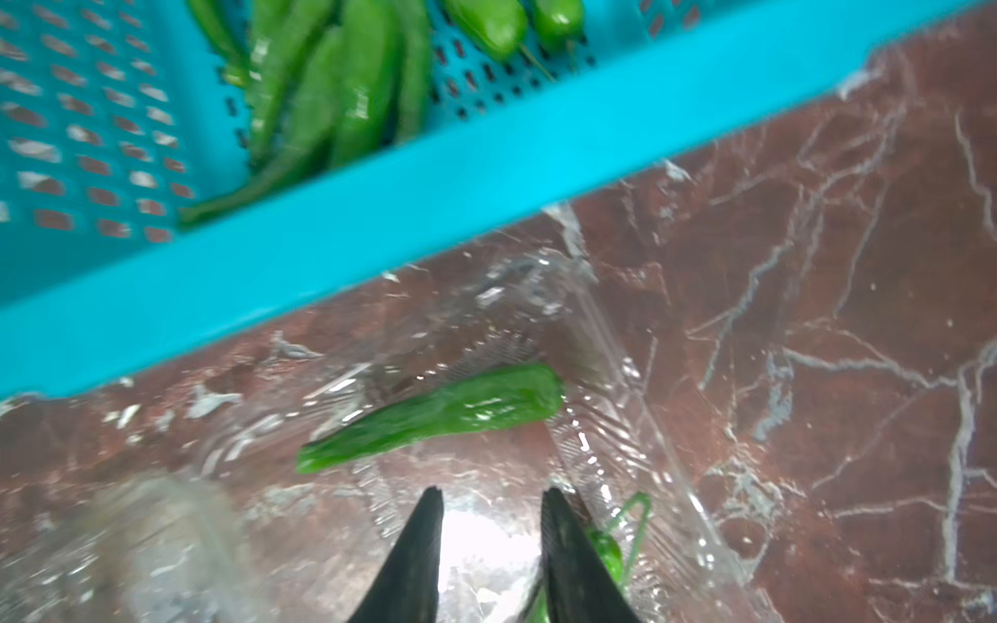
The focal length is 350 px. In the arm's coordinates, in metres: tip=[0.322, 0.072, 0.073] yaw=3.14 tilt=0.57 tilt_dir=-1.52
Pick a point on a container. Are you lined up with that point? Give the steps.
Container: at (323, 522)
Where the gripper would land: (496, 444)
Gap right in the image ≈ -0.077 m
Gap up in the image ≈ -0.033 m
Image right, in the arm's axes = (cos(yaw), sin(yaw)) = (cos(3.14), sin(3.14)) = (-1.000, 0.002)
Image up, in the arm's axes = (-sin(yaw), cos(yaw)) = (-0.002, -1.000)
Move = gap right × image right + gap up × image up = -0.077 × (-1.000, 0.002) + (-0.033) × (-0.002, -1.000) = (0.077, 0.033) m
Goal = tip + move = (0.322, 0.072) + (0.077, 0.033) = (0.399, 0.105) m
Length of the move = √(0.077² + 0.033²) = 0.084 m
Lined up (within 0.02 m)? 0.084 ≥ 0.02, so no
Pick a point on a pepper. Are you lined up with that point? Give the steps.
Pepper: at (510, 396)
Where the gripper would land: (496, 444)
Gap right in the image ≈ 0.006 m
Gap up in the image ≈ 0.022 m
Image right, in the arm's axes = (cos(yaw), sin(yaw)) = (cos(3.14), sin(3.14)) = (-1.000, 0.002)
Image up, in the arm's axes = (-sin(yaw), cos(yaw)) = (-0.002, -1.000)
Move = gap right × image right + gap up × image up = 0.006 × (-1.000, 0.002) + 0.022 × (-0.002, -1.000) = (-0.006, -0.022) m
Goal = tip + move = (0.322, 0.072) + (-0.006, -0.022) = (0.316, 0.050) m
Length of the move = √((-0.006)² + (-0.022)²) = 0.023 m
Lined up (within 0.02 m)? 0.023 ≥ 0.02, so no
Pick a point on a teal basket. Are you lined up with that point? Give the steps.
Teal basket: at (122, 111)
Where the gripper would land: (496, 444)
Gap right in the image ≈ -0.142 m
Gap up in the image ≈ 0.122 m
Image right, in the arm's axes = (cos(yaw), sin(yaw)) = (cos(3.14), sin(3.14)) = (-1.000, 0.002)
Image up, in the arm's axes = (-sin(yaw), cos(yaw)) = (-0.002, -1.000)
Move = gap right × image right + gap up × image up = -0.142 × (-1.000, 0.002) + 0.122 × (-0.002, -1.000) = (0.142, -0.122) m
Goal = tip + move = (0.322, 0.072) + (0.142, -0.122) = (0.464, -0.050) m
Length of the move = √(0.142² + (-0.122)²) = 0.187 m
Lined up (within 0.02 m)? 0.187 ≥ 0.02, so no
